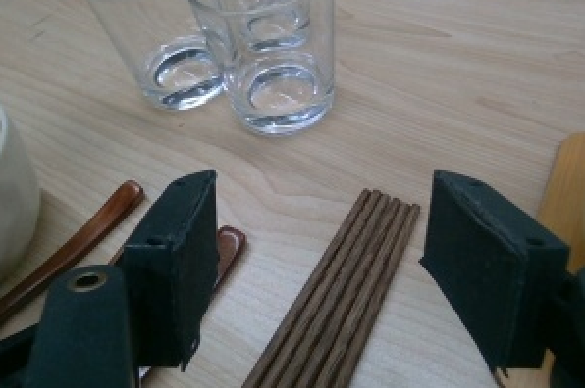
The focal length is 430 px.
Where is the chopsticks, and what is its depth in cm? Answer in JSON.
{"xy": [342, 292], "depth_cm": 18.4}
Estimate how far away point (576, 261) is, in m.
0.175
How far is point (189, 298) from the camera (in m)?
0.074
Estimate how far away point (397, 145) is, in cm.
23.2
